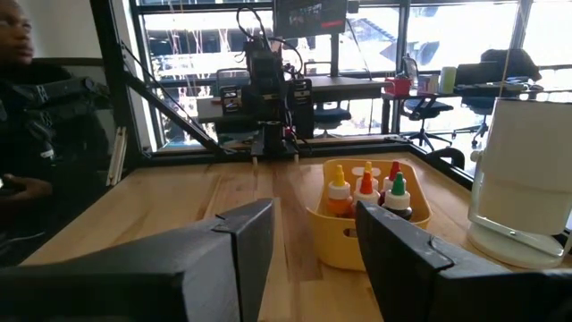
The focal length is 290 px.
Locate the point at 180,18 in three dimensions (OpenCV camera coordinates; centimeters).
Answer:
(-97.9, -129.1, 256.6)

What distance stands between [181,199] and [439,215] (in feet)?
1.52

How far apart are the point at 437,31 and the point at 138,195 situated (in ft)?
11.98

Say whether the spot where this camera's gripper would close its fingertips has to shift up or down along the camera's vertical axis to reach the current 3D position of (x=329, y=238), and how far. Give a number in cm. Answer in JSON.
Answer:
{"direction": "down", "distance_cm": 6.9}

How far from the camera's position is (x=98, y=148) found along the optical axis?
78.9 cm

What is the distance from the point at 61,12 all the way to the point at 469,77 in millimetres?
2930

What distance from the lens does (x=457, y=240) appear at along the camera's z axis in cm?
41.1

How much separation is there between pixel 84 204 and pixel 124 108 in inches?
9.48

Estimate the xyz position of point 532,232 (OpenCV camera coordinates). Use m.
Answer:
(0.281, 0.080, 0.335)

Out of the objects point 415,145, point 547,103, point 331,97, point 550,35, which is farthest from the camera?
point 550,35

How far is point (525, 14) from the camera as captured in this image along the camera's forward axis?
9.970 ft

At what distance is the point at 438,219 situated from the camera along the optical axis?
46.4 centimetres

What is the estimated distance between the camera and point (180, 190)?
60.3 cm

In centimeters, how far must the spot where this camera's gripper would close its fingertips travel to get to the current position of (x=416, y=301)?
4.8

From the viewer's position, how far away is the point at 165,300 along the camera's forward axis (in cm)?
3.7

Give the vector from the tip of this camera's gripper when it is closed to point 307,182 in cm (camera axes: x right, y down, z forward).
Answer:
(2.3, 2.2, 50.9)

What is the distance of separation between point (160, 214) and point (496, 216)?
0.51m

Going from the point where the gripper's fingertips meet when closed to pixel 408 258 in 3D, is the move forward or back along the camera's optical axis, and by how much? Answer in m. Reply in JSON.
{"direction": "back", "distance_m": 0.041}

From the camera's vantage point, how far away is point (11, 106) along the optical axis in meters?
0.66

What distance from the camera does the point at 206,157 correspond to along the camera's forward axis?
0.76 metres

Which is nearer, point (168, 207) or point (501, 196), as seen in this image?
point (501, 196)

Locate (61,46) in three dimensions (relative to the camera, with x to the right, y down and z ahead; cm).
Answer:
(-137.1, -69.5, 171.5)

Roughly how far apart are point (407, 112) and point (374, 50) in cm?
92.8

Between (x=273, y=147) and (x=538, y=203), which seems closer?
(x=538, y=203)

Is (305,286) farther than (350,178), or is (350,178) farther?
(350,178)

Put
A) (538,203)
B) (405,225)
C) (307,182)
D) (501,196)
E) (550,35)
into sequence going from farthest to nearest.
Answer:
(550,35), (307,182), (501,196), (538,203), (405,225)

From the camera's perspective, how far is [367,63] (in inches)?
130.08
